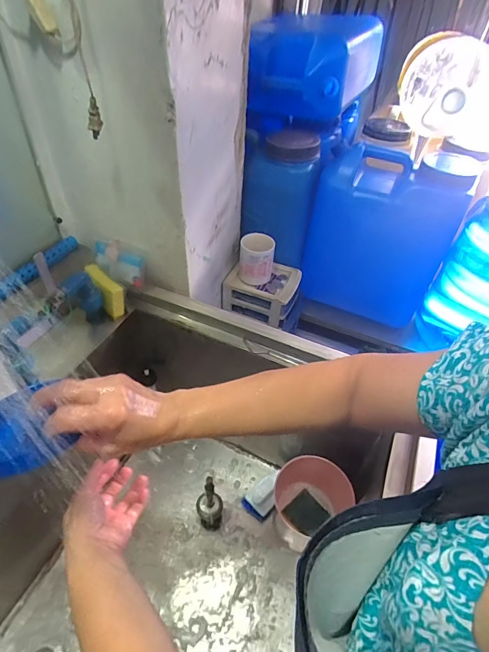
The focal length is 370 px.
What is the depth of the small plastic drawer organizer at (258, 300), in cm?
93.8
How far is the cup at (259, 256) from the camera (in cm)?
88.3
